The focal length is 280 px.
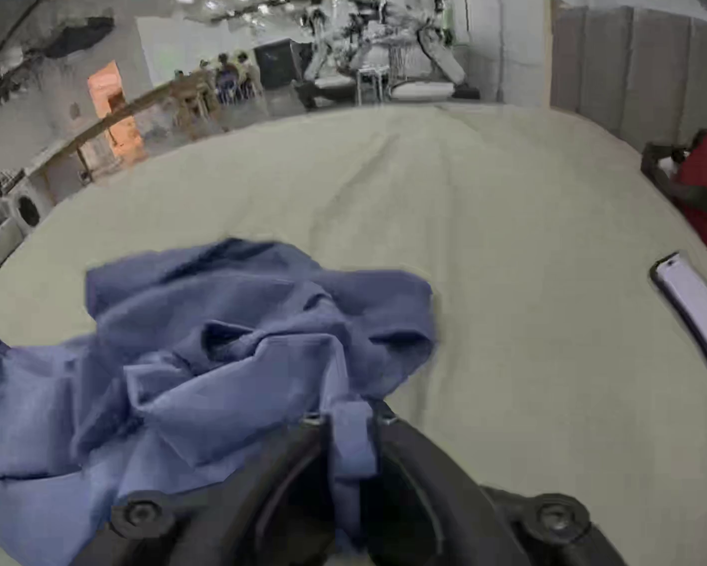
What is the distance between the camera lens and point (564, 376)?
121 mm

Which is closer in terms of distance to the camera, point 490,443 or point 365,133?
point 490,443

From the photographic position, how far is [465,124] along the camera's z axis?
453mm

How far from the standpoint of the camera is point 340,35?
237.7 cm

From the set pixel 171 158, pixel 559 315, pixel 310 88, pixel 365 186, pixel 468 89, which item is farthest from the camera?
pixel 310 88

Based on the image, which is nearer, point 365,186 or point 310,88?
point 365,186

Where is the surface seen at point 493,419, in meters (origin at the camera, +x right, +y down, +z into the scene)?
(0.068, 0.066, 0.116)

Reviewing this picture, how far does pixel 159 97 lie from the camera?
113.1 centimetres

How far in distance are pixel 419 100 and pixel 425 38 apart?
51.3 cm

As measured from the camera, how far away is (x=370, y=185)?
0.968 ft

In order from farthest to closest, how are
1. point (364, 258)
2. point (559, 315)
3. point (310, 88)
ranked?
point (310, 88)
point (364, 258)
point (559, 315)

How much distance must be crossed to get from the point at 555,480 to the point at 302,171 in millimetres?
399

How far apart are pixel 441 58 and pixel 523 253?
2.24 meters

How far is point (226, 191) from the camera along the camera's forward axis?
0.36m

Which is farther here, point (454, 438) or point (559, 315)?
point (559, 315)

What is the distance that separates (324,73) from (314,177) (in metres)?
3.59

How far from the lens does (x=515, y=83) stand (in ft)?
6.53

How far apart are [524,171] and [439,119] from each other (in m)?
0.29

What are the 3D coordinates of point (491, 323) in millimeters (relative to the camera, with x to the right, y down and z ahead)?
(82, 24, 154)

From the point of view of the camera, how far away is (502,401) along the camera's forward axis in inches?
4.78

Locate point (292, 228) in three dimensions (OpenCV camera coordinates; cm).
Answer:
(-5.7, -5.1, 25.5)

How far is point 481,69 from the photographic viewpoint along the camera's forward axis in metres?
2.42

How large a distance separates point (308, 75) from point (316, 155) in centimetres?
337.0
